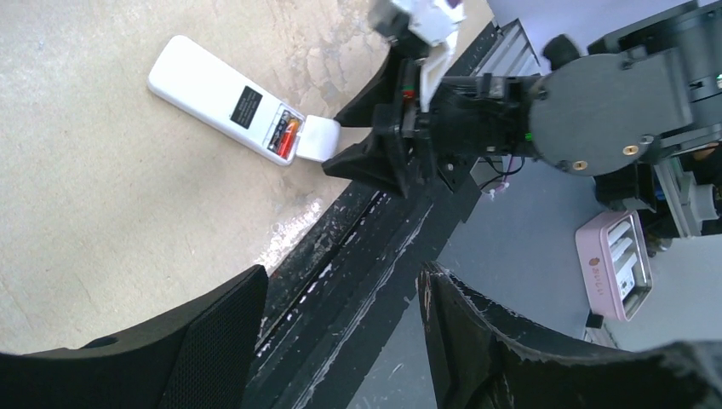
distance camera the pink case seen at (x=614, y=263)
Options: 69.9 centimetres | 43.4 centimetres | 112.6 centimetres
69.9 centimetres
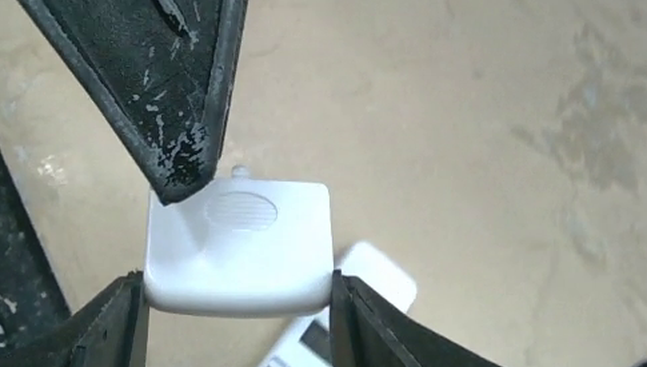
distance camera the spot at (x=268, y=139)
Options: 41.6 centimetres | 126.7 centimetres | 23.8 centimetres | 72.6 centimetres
41.6 centimetres
